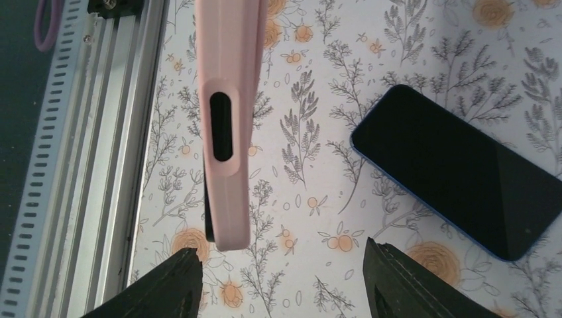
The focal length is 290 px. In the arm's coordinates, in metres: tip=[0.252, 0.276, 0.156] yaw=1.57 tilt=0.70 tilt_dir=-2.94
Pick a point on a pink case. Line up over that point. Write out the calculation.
Pink case: at (228, 19)
Where the gripper would land: (320, 243)
Error right in the picture ≈ -0.003 m
Error up in the picture ≈ 0.055 m
Picture right, in the arm's axes = (cos(yaw), sin(yaw)) = (cos(1.57), sin(1.57)) = (0.001, 1.000)
Picture up, in the arm's axes = (-sin(yaw), cos(yaw)) = (-1.000, 0.001)
Move = error right × picture right + error up × picture up = -0.003 × (0.001, 1.000) + 0.055 × (-1.000, 0.001) = (-0.055, -0.003) m
New position = tip + move = (0.252, 0.276) + (-0.055, -0.003) = (0.197, 0.273) m
Distance to move = √((-0.055)² + (-0.003)²) = 0.055 m
Lined up to begin with (within 0.02 m)? 0.055 ≥ 0.02, so no
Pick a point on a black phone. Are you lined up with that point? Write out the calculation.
Black phone: at (480, 185)
Where the gripper would land: (320, 243)
Error right in the picture ≈ 0.121 m
Error up in the picture ≈ 0.042 m
Picture right, in the arm's axes = (cos(yaw), sin(yaw)) = (cos(1.57), sin(1.57)) = (0.001, 1.000)
Picture up, in the arm's axes = (-sin(yaw), cos(yaw)) = (-1.000, 0.001)
Move = error right × picture right + error up × picture up = 0.121 × (0.001, 1.000) + 0.042 × (-1.000, 0.001) = (-0.042, 0.121) m
New position = tip + move = (0.252, 0.276) + (-0.042, 0.121) = (0.210, 0.397) m
Distance to move = √((-0.042)² + 0.121²) = 0.128 m
Lined up (within 0.02 m)? 0.128 ≥ 0.02, so no
